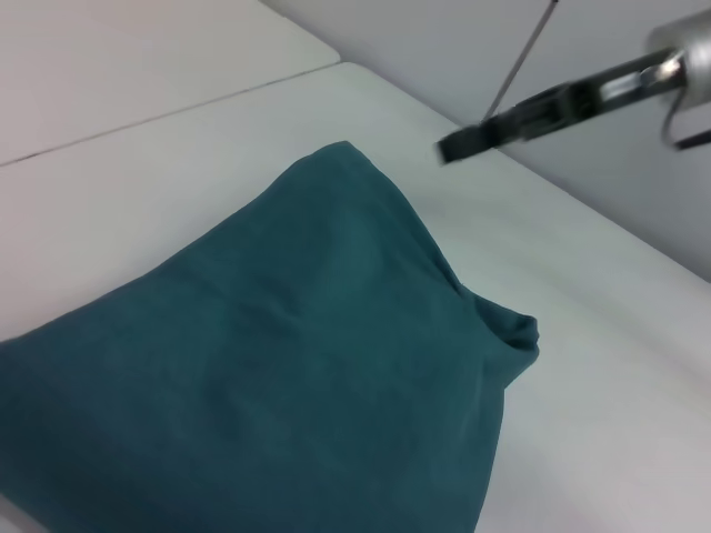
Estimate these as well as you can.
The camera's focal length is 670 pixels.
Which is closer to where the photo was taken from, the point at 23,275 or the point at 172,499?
the point at 172,499

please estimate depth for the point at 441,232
around 583 mm

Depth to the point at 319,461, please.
around 346 mm

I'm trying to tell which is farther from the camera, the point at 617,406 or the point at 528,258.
the point at 528,258

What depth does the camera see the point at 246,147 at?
around 559 mm

